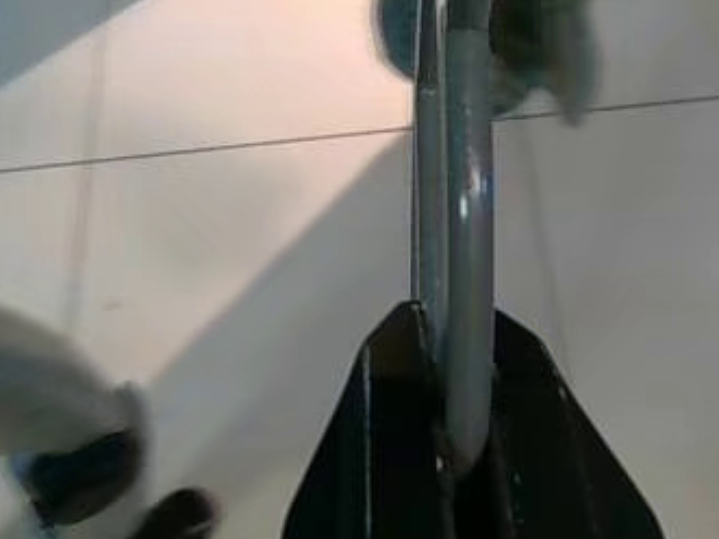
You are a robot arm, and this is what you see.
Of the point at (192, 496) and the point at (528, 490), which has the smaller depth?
Looking at the point at (192, 496) and the point at (528, 490), what sits nearer the lens is the point at (528, 490).
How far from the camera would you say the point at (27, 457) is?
From the viewpoint of this photo, the point at (27, 457) is 59.5 cm away.
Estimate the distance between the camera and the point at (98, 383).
The point at (98, 383) has a depth from the camera of 59.9 cm.
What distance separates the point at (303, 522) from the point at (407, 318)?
The direct distance between the point at (303, 522) and the point at (407, 318) works out to 2.6 cm.
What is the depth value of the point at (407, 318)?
The camera is separated from the point at (407, 318) by 8.9 cm.
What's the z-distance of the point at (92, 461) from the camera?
The z-distance from the camera to the point at (92, 461) is 61.6 cm.
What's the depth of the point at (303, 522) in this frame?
The distance between the camera and the point at (303, 522) comes out to 7.0 cm.
